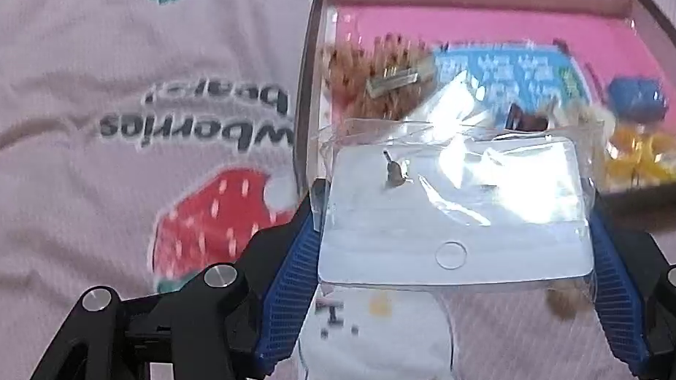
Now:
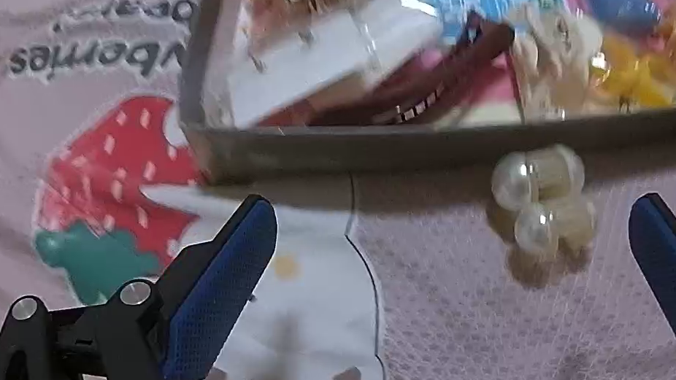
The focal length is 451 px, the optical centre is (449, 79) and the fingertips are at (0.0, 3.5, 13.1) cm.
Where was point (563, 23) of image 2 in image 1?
[584, 115]
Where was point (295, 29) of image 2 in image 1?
[376, 121]
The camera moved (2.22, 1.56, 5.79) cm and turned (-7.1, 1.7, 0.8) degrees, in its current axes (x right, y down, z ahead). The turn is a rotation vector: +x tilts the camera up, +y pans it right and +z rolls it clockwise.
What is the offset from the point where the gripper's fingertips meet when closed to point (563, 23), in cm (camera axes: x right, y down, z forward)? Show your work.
Match in image 1: (584, 115)
Lens distortion: too large to triangulate
Estimated depth ≈ 21.0 cm
Right of the camera ≈ 5.5 cm
Down from the camera ≈ -2.7 cm
Offset = (right, down, depth) − fingertips = (5.5, -2.7, 21.0) − (0.0, 3.5, 13.1) = (5.5, -6.2, 7.9) cm
Between the fingers? no
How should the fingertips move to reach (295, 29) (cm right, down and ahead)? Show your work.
Match in image 1: (376, 121)
Lens distortion: too large to triangulate
Estimated depth ≈ 20.3 cm
Right of the camera ≈ -7.3 cm
Down from the camera ≈ -2.4 cm
Offset = (right, down, depth) − fingertips = (-7.3, -2.4, 20.3) − (0.0, 3.5, 13.1) = (-7.3, -5.9, 7.2) cm
Between the fingers? no
